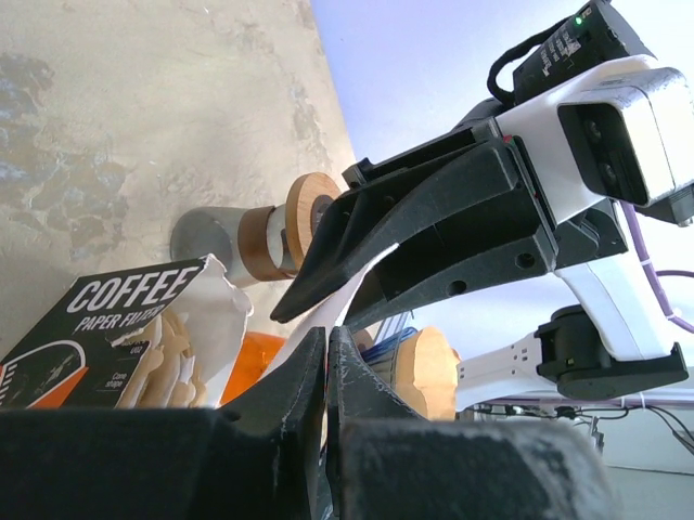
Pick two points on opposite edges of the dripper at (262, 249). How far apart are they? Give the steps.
Real span ≈ 6.8 cm
Endpoints: (250, 208), (272, 280)
Apparent span = √((272 − 250)² + (280 − 208)²) = 75 px
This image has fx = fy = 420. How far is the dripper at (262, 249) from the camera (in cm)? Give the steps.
Depth = focal length × real span ÷ apparent span = 420 × 6.8 ÷ 75 = 38.1 cm
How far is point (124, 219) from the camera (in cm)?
35.0
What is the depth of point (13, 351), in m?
0.266
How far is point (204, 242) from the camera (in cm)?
39.5
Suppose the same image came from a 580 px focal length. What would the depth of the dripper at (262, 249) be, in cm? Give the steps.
Depth = focal length × real span ÷ apparent span = 580 × 6.8 ÷ 75 = 52.6 cm
